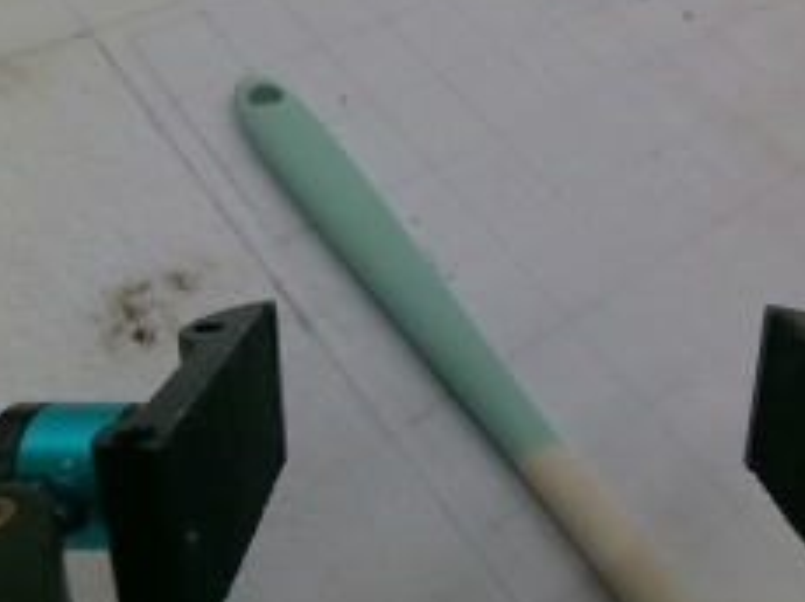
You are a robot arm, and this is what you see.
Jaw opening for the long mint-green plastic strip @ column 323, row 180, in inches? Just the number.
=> 0.5
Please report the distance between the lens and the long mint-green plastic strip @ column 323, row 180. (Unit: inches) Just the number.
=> 6.4
